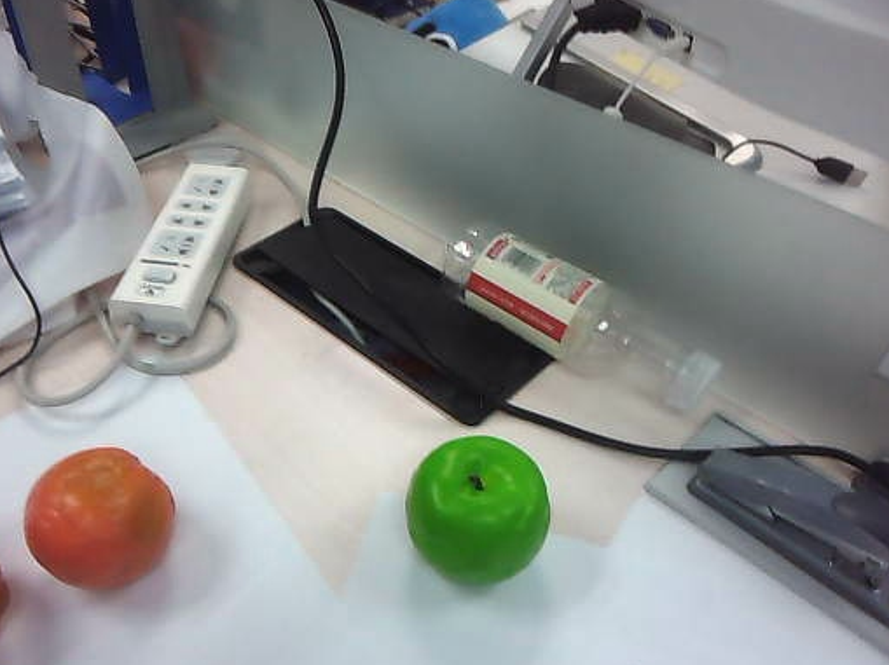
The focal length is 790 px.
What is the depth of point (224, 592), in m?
0.461
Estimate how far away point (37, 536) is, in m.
0.420
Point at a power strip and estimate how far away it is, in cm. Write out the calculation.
Location: (159, 297)
Edges: (149, 232), (222, 264)
Size in the image = √((222 − 149)² + (264 − 232)²) = 80 px
True size ≈ 6.1 cm
Depth = focal length × true size ÷ size in the image = 790 × 6.1 ÷ 80 = 60.2 cm
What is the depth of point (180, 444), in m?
0.536
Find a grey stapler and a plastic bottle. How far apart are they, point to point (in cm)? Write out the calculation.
Grey stapler: at (858, 541), depth ≈ 43.9 cm
Plastic bottle: at (552, 302), depth ≈ 55.3 cm
Offset across the image ≈ 20.2 cm
Depth offset = 55.3 − 43.9 = 11.4 cm
Distance = √(offset across the image² + depth offset²) = √(20.2² + 11.4²) = 23.2 cm
